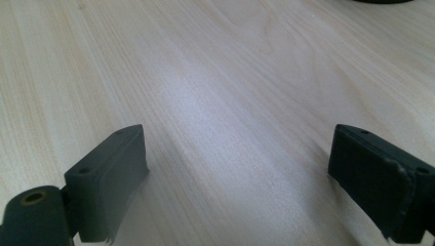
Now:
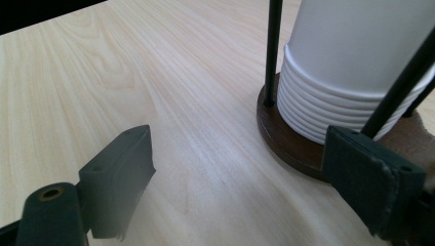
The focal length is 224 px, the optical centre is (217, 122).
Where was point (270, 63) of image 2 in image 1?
out of view
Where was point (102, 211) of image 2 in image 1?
on the gripper
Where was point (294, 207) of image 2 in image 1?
out of view
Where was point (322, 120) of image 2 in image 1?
out of view
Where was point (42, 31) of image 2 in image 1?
out of view
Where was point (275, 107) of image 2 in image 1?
out of view
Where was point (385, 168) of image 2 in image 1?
on the gripper
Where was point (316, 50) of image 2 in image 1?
out of view
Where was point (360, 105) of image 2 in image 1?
out of view
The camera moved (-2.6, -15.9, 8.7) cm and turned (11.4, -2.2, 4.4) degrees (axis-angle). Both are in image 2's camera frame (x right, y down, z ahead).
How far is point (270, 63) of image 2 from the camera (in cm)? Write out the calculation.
Match in image 1: out of view, so can't triangulate
Estimated depth ≈ 13.9 cm
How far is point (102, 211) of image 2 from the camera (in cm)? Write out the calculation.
Match in image 1: it moves with the camera, so can't triangulate
Estimated depth ≈ 6.2 cm
